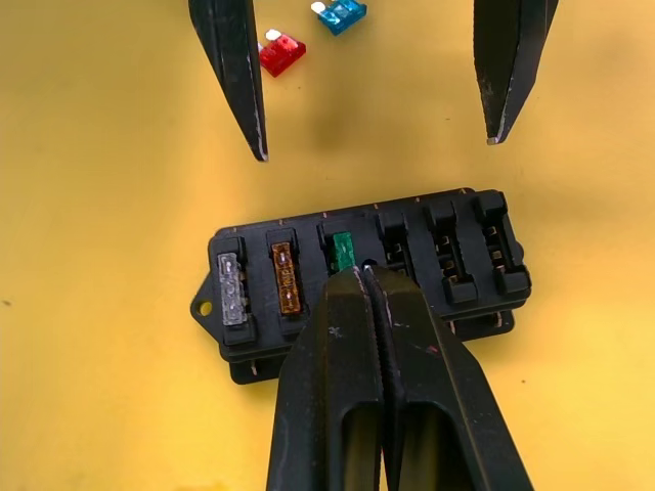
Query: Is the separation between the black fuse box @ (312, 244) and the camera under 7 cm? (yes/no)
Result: no
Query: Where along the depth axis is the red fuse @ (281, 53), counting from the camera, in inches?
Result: 6.2 in
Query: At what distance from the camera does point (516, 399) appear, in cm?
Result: 12.7 cm
